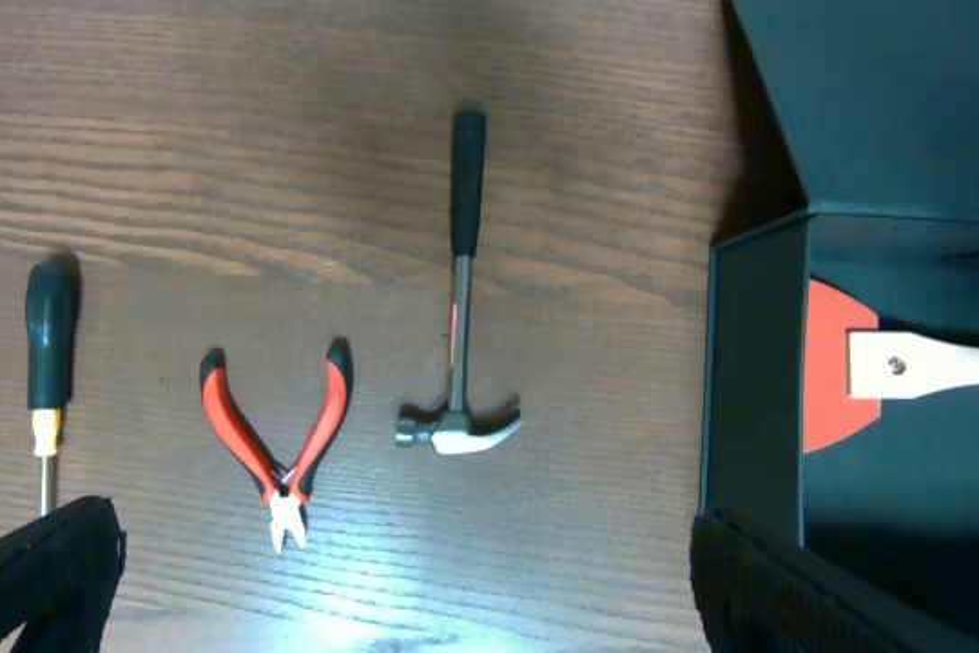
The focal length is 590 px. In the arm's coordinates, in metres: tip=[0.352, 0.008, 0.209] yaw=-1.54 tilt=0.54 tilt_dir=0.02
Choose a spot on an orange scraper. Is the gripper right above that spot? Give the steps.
Orange scraper: pixel (869, 363)
Where the gripper would land: (403, 426)
Error right in the image ≈ 0.233 m
Error up in the image ≈ 0.035 m
Image right, in the arm's axes = (cos(yaw), sin(yaw)) = (cos(-1.54), sin(-1.54)) = (0.031, -1.000)
Image up, in the arm's axes = (-sin(yaw), cos(yaw)) = (1.000, 0.031)
Move = error right × image right + error up × image up = 0.233 × (0.031, -1.000) + 0.035 × (1.000, 0.031) = (0.042, -0.232) m
Target = tip + move = (0.352, 0.008) + (0.042, -0.232) = (0.394, -0.224) m
Length of the move = √(0.042² + (-0.232)²) = 0.236 m
Lined up (within 0.02 m)? 0.236 ≥ 0.02, so no
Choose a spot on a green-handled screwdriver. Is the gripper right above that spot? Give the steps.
Green-handled screwdriver: pixel (51, 291)
Where the gripper would land: (403, 426)
Error right in the image ≈ -0.182 m
Error up in the image ≈ 0.068 m
Image right, in the arm's axes = (cos(yaw), sin(yaw)) = (cos(-1.54), sin(-1.54)) = (0.031, -1.000)
Image up, in the arm's axes = (-sin(yaw), cos(yaw)) = (1.000, 0.031)
Move = error right × image right + error up × image up = -0.182 × (0.031, -1.000) + 0.068 × (1.000, 0.031) = (0.062, 0.184) m
Target = tip + move = (0.352, 0.008) + (0.062, 0.184) = (0.414, 0.192) m
Length of the move = √(0.062² + 0.184²) = 0.194 m
Lined up (within 0.02 m)? 0.194 ≥ 0.02, so no
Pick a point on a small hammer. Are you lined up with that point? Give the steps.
Small hammer: pixel (450, 432)
Where the gripper would land: (403, 426)
Error right in the image ≈ 0.024 m
Error up in the image ≈ -0.003 m
Image right, in the arm's axes = (cos(yaw), sin(yaw)) = (cos(-1.54), sin(-1.54)) = (0.031, -1.000)
Image up, in the arm's axes = (-sin(yaw), cos(yaw)) = (1.000, 0.031)
Move = error right × image right + error up × image up = 0.024 × (0.031, -1.000) + (-0.003) × (1.000, 0.031) = (-0.002, -0.024) m
Target = tip + move = (0.352, 0.008) + (-0.002, -0.024) = (0.350, -0.016) m
Length of the move = √((-0.002)² + (-0.024)²) = 0.024 m
Lined up (within 0.02 m)? 0.024 ≥ 0.02, so no
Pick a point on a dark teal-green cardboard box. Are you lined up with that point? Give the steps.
Dark teal-green cardboard box: pixel (869, 66)
Where the gripper would land: (403, 426)
Error right in the image ≈ 0.227 m
Error up in the image ≈ 0.180 m
Image right, in the arm's axes = (cos(yaw), sin(yaw)) = (cos(-1.54), sin(-1.54)) = (0.031, -1.000)
Image up, in the arm's axes = (-sin(yaw), cos(yaw)) = (1.000, 0.031)
Move = error right × image right + error up × image up = 0.227 × (0.031, -1.000) + 0.180 × (1.000, 0.031) = (0.187, -0.221) m
Target = tip + move = (0.352, 0.008) + (0.187, -0.221) = (0.539, -0.213) m
Length of the move = √(0.187² + (-0.221)²) = 0.289 m
Lined up (within 0.02 m)? 0.289 ≥ 0.02, so no
